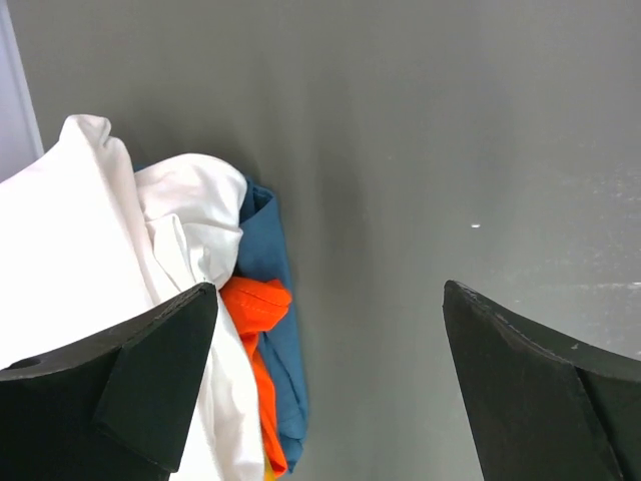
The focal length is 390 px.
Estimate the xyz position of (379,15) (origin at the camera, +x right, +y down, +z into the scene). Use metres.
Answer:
(0.031, -0.131, 0.226)

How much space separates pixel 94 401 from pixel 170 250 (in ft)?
0.394

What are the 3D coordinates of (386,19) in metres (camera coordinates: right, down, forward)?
(0.035, -0.129, 0.225)

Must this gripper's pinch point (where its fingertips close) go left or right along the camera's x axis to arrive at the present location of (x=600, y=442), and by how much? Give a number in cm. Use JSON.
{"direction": "right", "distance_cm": 4.4}

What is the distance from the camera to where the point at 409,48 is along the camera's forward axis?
0.739ft

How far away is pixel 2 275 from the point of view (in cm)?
21.1

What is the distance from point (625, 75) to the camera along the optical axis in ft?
0.660

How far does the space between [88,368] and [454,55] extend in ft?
0.749

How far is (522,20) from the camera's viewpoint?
0.682 feet

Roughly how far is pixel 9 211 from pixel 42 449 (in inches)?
8.34

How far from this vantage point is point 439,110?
228 mm

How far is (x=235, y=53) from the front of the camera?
25.2 centimetres

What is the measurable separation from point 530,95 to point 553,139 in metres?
0.028

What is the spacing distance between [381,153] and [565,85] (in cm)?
10.5

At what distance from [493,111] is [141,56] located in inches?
9.27

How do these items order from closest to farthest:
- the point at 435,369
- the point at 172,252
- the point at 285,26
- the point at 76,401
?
1. the point at 76,401
2. the point at 172,252
3. the point at 285,26
4. the point at 435,369

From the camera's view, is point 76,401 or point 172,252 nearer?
point 76,401

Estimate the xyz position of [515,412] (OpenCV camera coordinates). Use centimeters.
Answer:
(4.4, 4.0, 9.1)

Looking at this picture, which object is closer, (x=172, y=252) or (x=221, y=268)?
(x=172, y=252)

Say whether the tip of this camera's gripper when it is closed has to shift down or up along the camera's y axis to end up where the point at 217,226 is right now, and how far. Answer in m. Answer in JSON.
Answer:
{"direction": "up", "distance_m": 0.027}

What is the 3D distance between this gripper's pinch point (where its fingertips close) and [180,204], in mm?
102

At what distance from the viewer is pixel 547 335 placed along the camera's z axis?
0.302 ft

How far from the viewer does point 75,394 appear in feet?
0.224

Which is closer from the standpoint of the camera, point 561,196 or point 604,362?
point 604,362

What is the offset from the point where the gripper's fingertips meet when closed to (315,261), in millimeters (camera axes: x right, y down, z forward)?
(-8, -6, 118)

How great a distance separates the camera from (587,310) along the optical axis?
8.99 inches

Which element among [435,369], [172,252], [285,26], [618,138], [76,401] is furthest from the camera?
[435,369]
